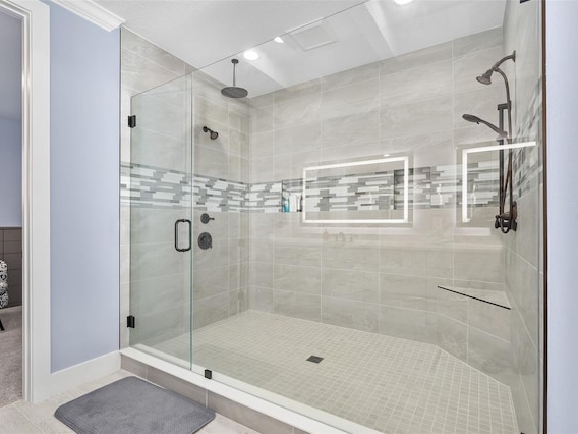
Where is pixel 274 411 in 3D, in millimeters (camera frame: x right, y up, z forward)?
(-73, -948, 1482)

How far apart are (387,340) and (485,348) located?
0.51 meters

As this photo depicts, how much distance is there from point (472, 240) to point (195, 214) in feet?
5.75

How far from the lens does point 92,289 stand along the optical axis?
2.06m

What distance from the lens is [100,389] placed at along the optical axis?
1.88m

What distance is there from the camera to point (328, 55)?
2053 mm

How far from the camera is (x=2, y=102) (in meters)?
3.74

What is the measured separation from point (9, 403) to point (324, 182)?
2.29m

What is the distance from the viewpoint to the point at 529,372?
3.59 feet

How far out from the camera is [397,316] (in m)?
1.87

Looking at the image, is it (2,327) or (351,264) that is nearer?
(351,264)

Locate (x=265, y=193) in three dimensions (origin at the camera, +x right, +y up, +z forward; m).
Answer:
(-0.18, 0.18, 2.30)

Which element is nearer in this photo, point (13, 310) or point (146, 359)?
point (146, 359)

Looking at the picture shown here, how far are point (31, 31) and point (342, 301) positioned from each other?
253 cm

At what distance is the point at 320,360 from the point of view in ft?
6.13

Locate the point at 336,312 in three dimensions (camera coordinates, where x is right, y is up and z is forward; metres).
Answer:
(0.33, -0.66, 2.11)

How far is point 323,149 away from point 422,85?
712mm

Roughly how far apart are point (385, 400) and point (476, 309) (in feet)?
2.29

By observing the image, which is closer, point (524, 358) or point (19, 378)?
point (524, 358)

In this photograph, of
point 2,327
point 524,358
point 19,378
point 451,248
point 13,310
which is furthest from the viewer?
point 13,310

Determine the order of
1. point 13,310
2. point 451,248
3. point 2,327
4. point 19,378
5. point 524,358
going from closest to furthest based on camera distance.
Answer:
point 524,358, point 451,248, point 19,378, point 2,327, point 13,310

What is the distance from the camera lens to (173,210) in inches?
89.1

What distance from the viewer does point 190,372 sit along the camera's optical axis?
74.0 inches
